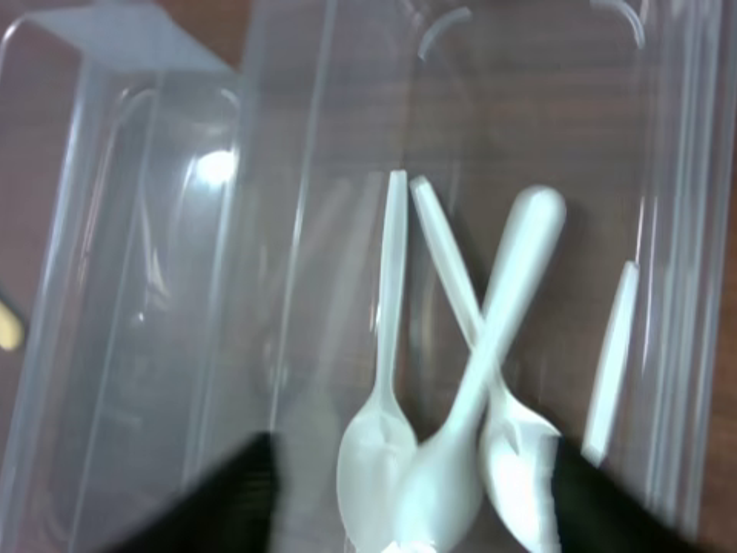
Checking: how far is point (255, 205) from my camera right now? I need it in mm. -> The depth is 279 millimeters.
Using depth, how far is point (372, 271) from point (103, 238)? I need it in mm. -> Approximately 189 millimeters.
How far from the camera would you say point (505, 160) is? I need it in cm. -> About 22.1 centimeters.
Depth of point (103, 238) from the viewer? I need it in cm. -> Its depth is about 32.8 centimeters.
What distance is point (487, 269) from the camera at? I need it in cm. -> Point (487, 269) sits about 21.9 centimeters away.
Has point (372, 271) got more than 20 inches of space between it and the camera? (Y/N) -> N
